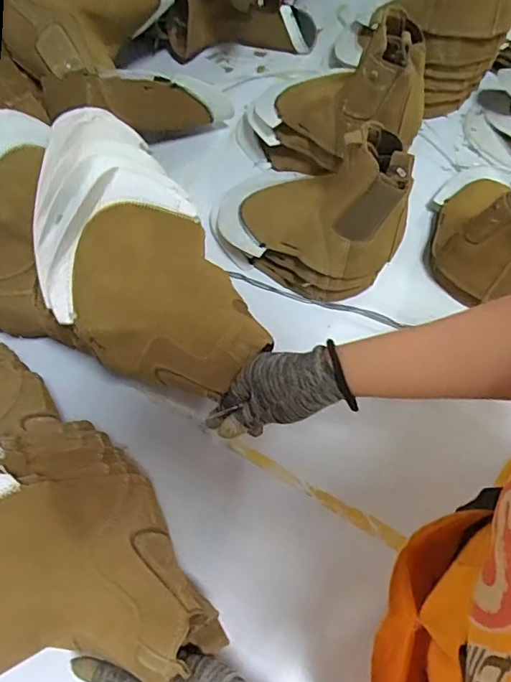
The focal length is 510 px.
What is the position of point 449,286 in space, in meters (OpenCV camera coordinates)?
(0.258, -0.072, 0.672)

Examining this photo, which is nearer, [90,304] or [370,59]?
[90,304]

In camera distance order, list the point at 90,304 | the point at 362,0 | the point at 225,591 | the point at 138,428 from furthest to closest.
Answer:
the point at 362,0, the point at 138,428, the point at 225,591, the point at 90,304

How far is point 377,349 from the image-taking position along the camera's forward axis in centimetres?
41.4

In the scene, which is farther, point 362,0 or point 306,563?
point 362,0

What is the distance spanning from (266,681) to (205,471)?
0.212 meters

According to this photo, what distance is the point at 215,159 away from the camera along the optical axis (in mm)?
804

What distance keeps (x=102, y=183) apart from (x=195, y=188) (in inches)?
12.85

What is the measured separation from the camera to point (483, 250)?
58.2 centimetres

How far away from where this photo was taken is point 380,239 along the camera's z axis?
1.869 feet

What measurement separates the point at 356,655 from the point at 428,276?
1.541 ft

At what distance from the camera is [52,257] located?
1.550 ft

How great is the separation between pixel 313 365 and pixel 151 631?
242 millimetres

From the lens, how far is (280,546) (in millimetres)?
547

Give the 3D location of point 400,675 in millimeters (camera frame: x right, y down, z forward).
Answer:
(107, 245, 371)

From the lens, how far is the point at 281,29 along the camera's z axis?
0.885m

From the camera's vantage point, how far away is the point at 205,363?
1.656 ft

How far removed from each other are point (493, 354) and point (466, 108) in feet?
2.097

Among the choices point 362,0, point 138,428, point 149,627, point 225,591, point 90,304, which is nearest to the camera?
point 149,627

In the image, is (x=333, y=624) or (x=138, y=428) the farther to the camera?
(x=138, y=428)

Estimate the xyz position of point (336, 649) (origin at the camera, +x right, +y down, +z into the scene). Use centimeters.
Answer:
(8.2, 31.0, 50.9)

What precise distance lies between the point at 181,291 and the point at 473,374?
0.936 feet

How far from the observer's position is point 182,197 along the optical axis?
54.6 centimetres
